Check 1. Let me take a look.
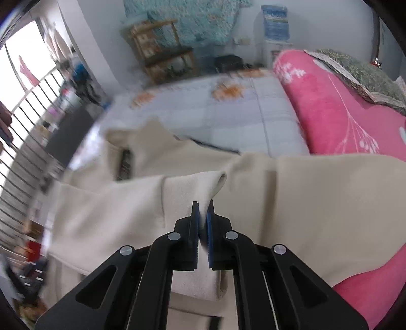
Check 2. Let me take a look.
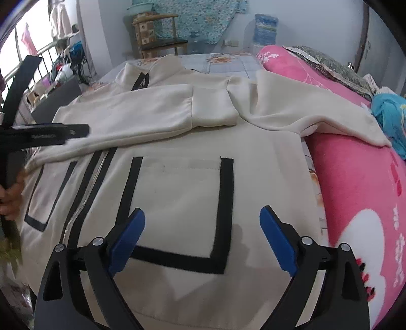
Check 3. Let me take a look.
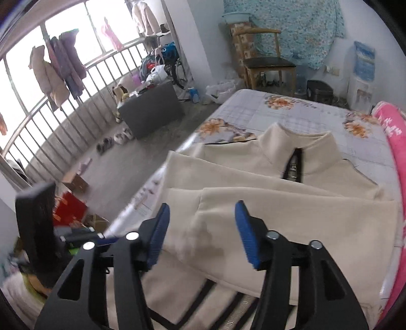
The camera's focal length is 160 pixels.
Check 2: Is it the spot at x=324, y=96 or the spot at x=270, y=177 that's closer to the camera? spot at x=270, y=177
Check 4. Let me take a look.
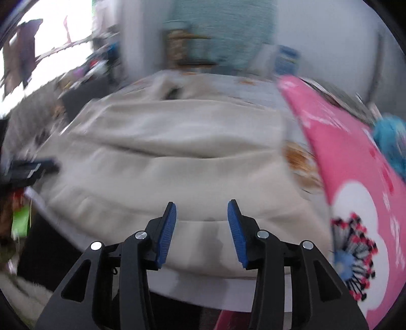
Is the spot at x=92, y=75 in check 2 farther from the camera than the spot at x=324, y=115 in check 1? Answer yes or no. yes
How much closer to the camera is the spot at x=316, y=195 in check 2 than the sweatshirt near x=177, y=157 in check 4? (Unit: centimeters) 6.1
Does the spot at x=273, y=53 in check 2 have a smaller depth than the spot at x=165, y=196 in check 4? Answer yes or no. no
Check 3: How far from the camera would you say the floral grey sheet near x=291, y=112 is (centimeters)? 39.6
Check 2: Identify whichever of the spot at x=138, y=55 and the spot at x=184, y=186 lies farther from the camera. spot at x=138, y=55
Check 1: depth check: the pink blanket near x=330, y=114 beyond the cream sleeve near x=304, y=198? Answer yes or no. yes
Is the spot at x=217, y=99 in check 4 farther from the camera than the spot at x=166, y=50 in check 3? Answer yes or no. no
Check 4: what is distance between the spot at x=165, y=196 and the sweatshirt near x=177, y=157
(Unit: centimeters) 5.6
